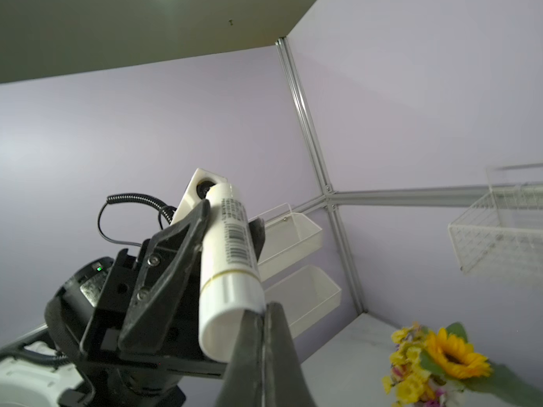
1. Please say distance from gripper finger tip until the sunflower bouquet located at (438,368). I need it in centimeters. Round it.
Roughly 39 cm.
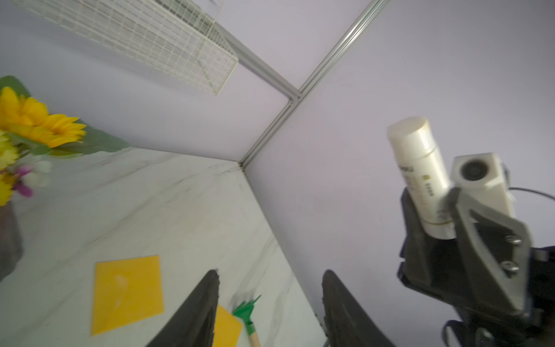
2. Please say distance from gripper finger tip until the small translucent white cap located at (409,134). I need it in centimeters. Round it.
Roughly 11 cm.
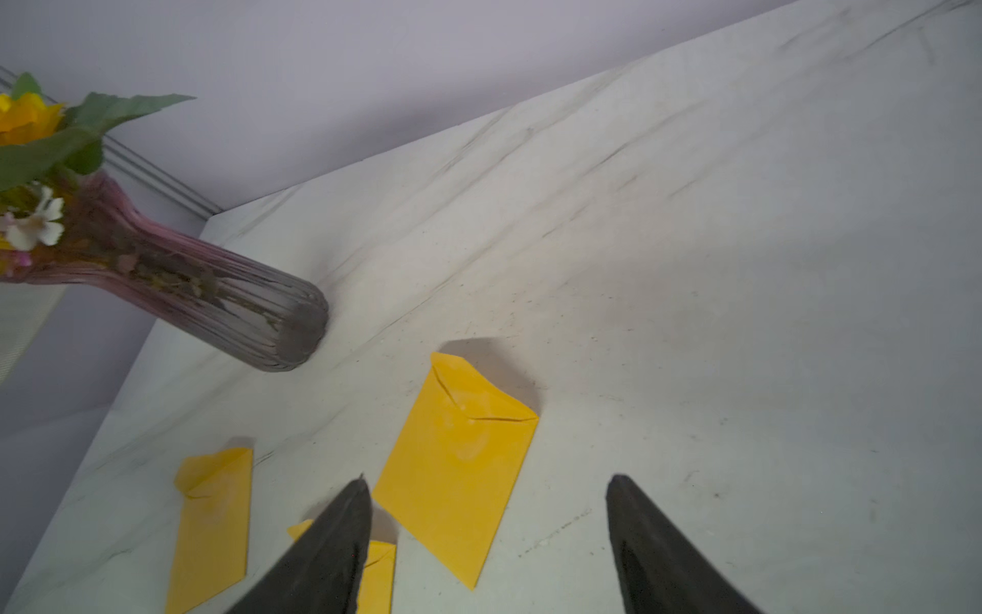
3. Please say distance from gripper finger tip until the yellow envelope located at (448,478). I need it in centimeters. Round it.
Roughly 18 cm.
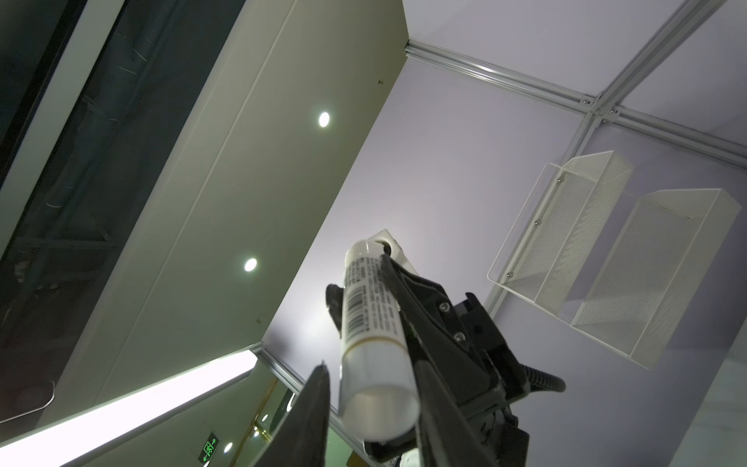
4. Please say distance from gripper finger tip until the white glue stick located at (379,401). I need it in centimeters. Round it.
Roughly 2 cm.
